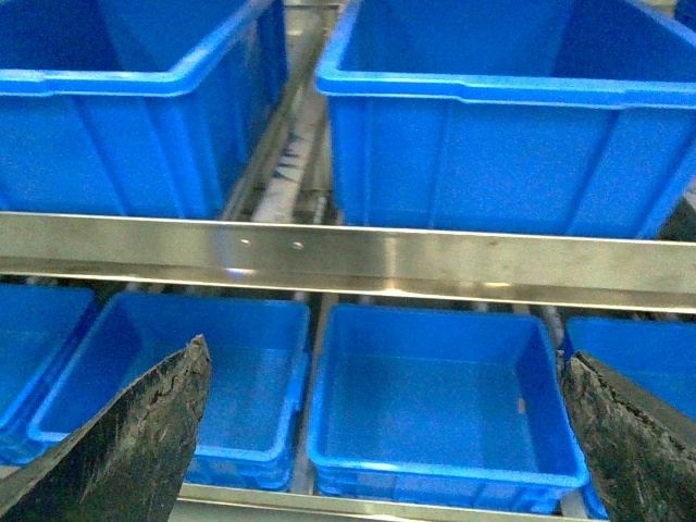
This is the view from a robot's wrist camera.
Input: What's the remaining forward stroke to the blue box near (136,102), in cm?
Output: 31.8 cm
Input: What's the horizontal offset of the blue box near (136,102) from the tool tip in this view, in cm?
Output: 19.3 cm to the left
